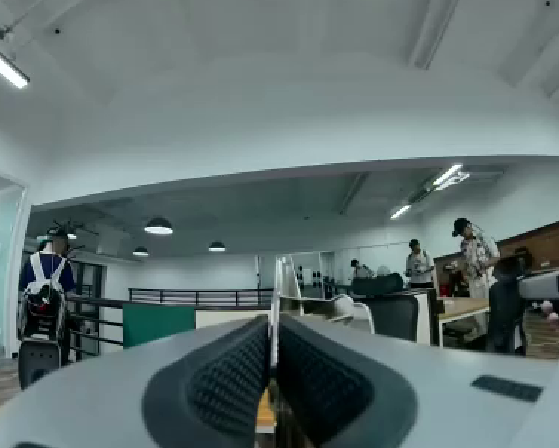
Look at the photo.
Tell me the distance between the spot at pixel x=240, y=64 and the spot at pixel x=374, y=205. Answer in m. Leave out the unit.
5.34
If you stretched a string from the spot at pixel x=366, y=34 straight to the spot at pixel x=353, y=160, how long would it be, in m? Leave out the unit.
1.62
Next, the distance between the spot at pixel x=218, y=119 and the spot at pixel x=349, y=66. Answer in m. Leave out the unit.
1.64
